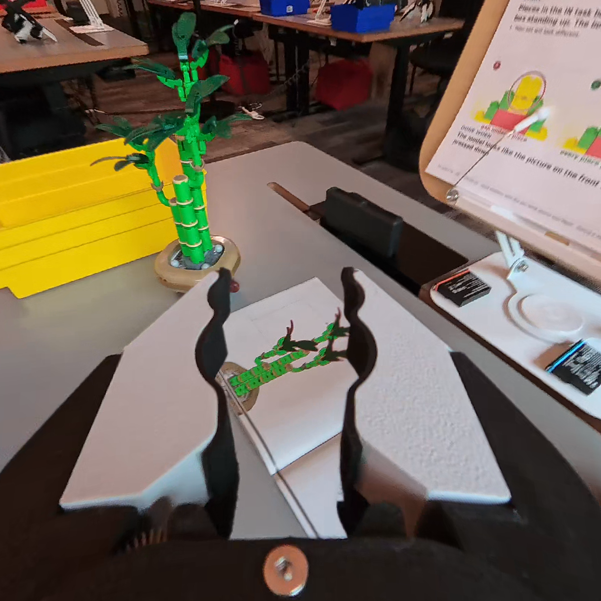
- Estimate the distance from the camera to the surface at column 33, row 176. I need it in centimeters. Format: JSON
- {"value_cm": 57.8}
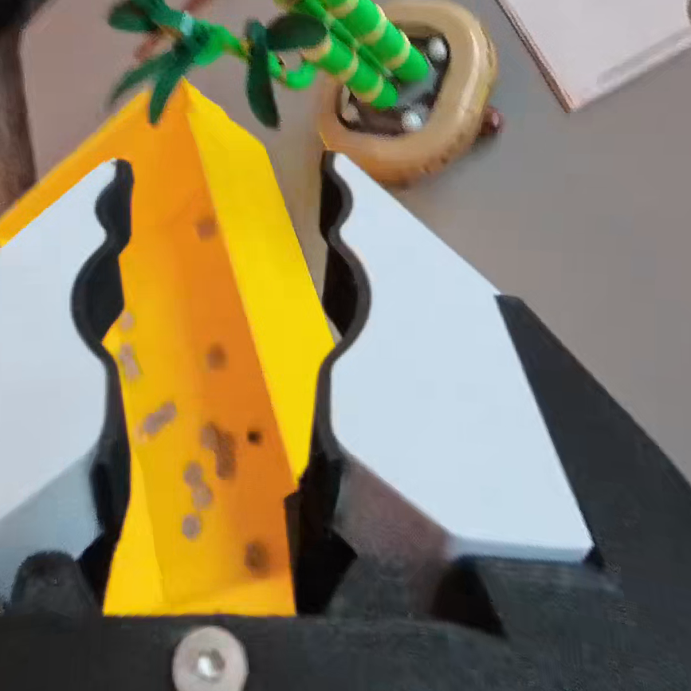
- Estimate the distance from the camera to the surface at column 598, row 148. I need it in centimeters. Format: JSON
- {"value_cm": 34.0}
